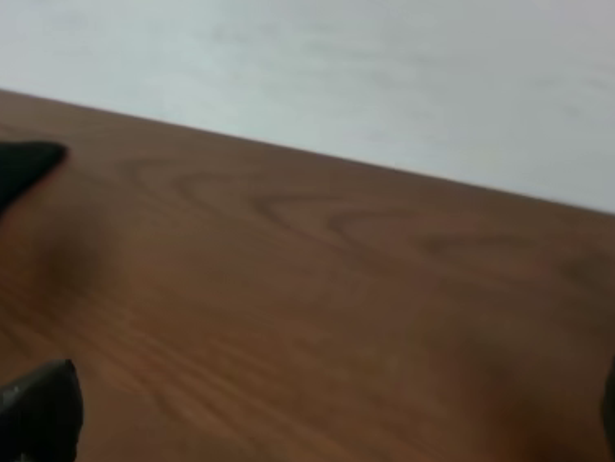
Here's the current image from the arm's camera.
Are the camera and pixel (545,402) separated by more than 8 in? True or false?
True
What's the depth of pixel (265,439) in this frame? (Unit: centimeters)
About 40.6 cm.
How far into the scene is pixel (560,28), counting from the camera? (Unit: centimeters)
The depth is 42.9 cm.
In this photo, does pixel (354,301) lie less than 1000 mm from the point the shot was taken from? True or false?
True
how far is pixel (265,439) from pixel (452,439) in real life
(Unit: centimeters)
roughly 13.9 cm
